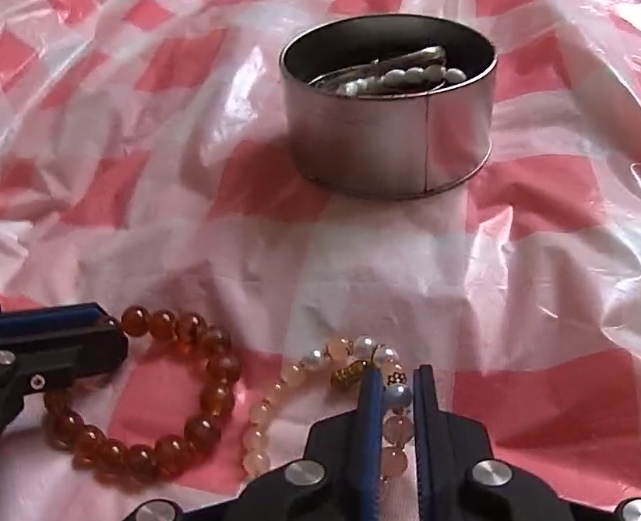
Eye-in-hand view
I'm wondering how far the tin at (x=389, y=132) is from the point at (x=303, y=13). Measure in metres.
0.208 m or so.
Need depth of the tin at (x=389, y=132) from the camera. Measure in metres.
I'd estimate 0.176 m.
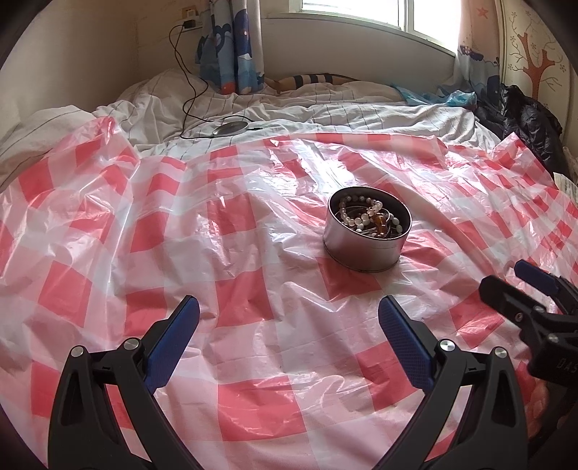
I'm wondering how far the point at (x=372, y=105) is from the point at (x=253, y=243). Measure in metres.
0.703 m or so.
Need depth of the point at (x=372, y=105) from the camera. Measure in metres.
I'd estimate 0.645 m.
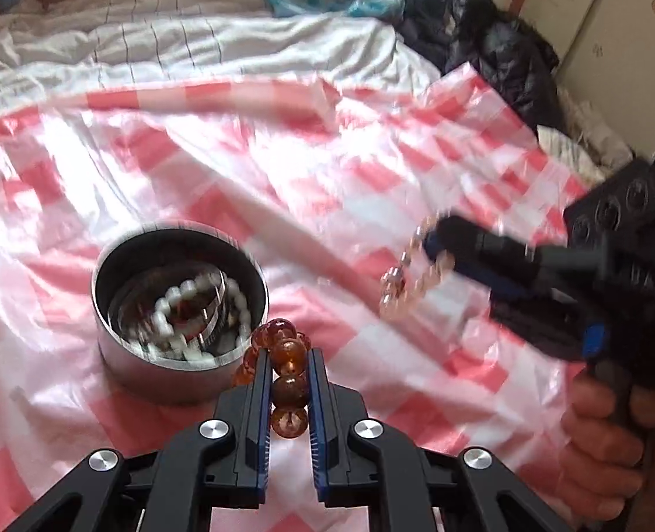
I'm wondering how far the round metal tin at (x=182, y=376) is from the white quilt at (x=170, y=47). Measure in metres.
0.581 m or so.
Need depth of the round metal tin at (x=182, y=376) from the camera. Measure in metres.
I'd estimate 0.152 m.
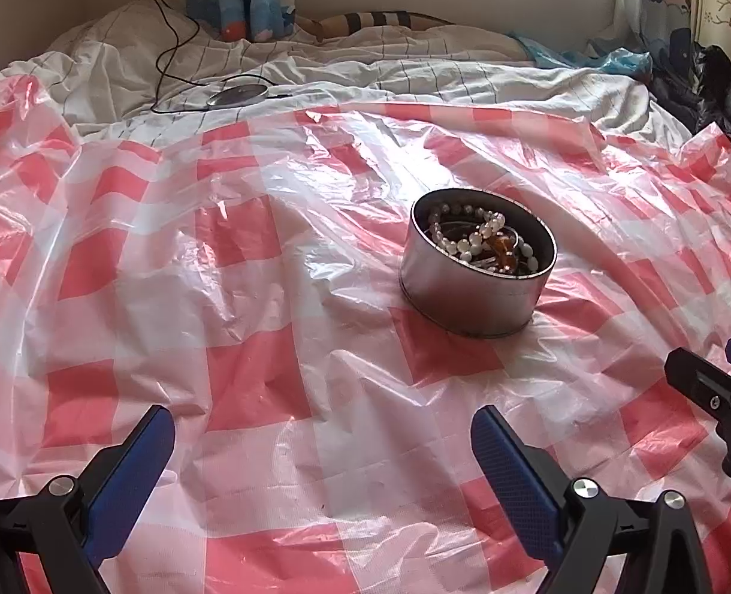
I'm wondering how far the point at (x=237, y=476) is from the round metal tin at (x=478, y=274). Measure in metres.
0.154 m or so.
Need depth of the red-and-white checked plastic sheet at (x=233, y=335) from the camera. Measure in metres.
I'd estimate 0.198 m.
